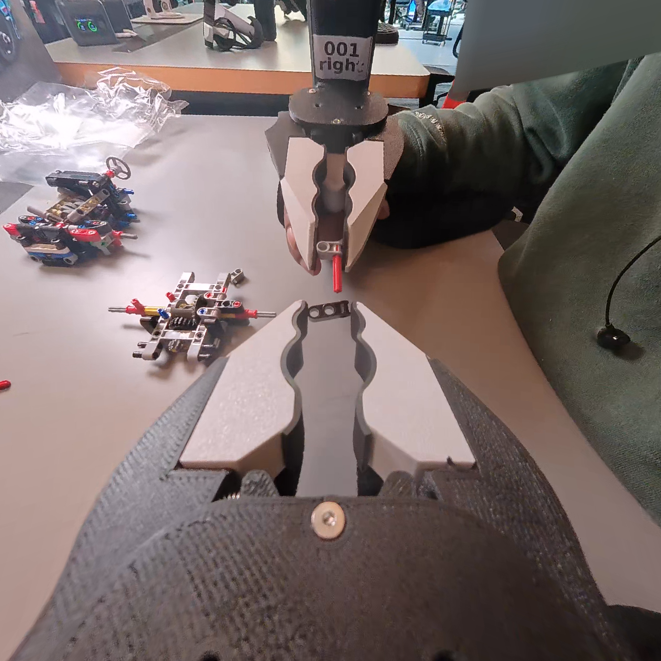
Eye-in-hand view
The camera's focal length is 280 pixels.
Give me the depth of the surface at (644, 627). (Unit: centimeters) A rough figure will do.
12 cm or so.
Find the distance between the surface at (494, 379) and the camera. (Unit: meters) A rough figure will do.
About 0.21 m.
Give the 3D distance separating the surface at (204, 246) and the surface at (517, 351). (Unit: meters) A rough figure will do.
About 0.31 m, straight-line.
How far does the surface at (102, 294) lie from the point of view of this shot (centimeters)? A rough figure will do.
25 cm from the camera.
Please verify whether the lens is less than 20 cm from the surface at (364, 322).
Yes.
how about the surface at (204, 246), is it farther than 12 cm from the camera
Yes.
